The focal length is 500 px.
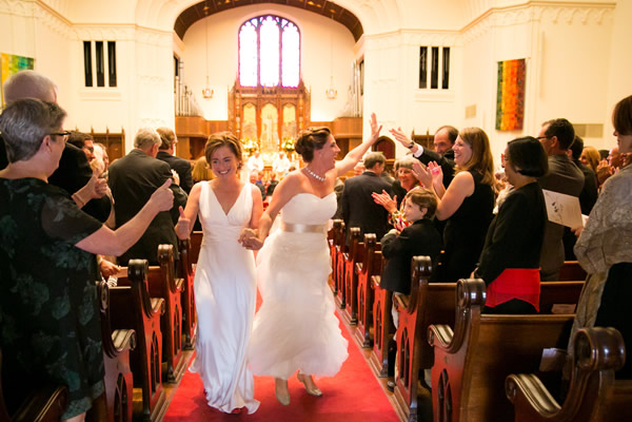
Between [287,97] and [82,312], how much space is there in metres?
19.0

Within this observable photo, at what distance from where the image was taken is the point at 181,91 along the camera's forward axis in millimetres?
18531

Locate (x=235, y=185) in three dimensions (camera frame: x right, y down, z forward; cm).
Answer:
(-54, -17, 336)

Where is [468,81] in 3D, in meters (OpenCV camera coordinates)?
(4.76, -4.04, 15.78)

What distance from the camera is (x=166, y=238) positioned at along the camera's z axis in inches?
168

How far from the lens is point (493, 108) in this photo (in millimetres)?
14117

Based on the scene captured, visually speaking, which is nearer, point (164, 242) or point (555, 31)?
point (164, 242)

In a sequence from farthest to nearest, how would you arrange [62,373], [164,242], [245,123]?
1. [245,123]
2. [164,242]
3. [62,373]

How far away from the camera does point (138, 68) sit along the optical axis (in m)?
15.9

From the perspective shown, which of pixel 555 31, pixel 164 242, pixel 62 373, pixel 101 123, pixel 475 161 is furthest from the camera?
pixel 101 123

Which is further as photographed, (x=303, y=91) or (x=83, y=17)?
(x=303, y=91)

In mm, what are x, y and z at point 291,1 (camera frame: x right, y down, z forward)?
(-962, -8127, 19609)

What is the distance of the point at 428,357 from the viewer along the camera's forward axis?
3.12m

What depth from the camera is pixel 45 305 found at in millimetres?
1744

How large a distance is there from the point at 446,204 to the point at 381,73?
14362 mm

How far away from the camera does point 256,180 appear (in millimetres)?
12469

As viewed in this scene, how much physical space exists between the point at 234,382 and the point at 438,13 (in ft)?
50.6

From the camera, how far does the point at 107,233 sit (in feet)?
5.96

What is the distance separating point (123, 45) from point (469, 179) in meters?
15.1

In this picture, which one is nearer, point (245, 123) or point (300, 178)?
point (300, 178)

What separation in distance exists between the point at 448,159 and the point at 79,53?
48.5ft

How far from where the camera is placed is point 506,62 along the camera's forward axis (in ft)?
44.5

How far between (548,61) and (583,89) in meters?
1.17
